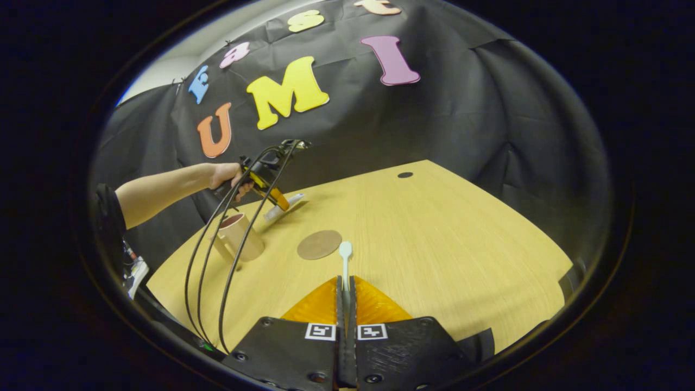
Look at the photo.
the spot at pixel (x=321, y=141) depth (from camera)	62.8cm.
true distance the spot at pixel (x=386, y=113) to the spot at pixel (x=384, y=308)	64.5cm.
measured depth of the spot at pixel (x=446, y=145)	56.8cm.
lens-to-spot at pixel (x=369, y=165) distance	66.0cm.
